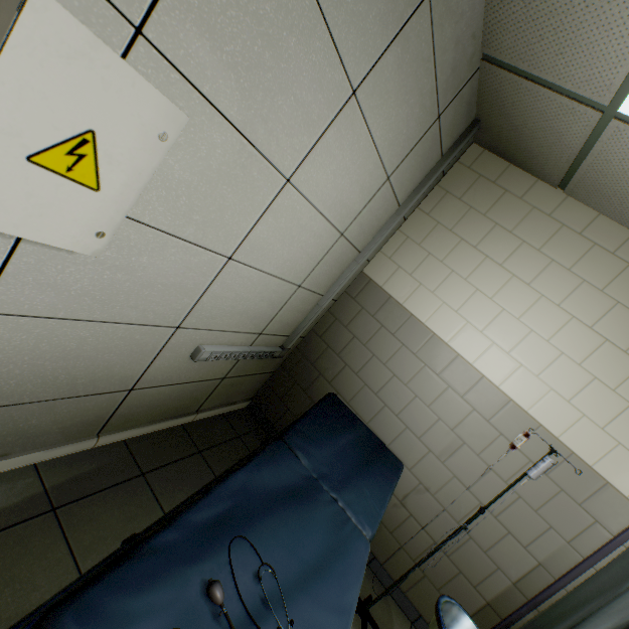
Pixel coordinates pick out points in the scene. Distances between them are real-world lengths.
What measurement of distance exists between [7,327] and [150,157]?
2.68 feet

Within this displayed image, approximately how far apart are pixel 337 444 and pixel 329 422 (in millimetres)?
162

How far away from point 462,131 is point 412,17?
1311mm

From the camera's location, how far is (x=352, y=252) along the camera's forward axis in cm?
264

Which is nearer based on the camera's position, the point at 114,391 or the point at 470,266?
the point at 114,391

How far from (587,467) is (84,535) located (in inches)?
123

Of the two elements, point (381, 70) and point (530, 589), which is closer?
point (381, 70)

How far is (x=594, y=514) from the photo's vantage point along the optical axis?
223cm

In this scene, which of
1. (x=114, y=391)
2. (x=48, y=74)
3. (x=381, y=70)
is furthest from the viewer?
(x=114, y=391)

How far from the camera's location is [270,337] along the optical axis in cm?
268

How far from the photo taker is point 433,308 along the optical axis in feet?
9.13

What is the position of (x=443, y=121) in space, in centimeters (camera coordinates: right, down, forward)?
(88, -132, 220)

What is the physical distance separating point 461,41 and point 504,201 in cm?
130

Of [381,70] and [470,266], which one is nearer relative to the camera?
[381,70]

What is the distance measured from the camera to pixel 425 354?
277cm

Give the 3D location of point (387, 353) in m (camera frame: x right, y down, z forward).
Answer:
(0.66, 0.35, 2.90)

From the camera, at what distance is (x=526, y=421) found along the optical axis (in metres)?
2.44

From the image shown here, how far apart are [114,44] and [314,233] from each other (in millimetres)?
1352

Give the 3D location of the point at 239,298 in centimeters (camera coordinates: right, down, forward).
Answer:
(-46, -10, 198)

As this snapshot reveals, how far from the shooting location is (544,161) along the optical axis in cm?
234

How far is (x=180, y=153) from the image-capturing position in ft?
3.69

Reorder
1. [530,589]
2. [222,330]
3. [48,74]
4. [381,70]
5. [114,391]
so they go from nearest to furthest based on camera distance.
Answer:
[48,74] < [381,70] < [114,391] < [222,330] < [530,589]

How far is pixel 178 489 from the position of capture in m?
2.13
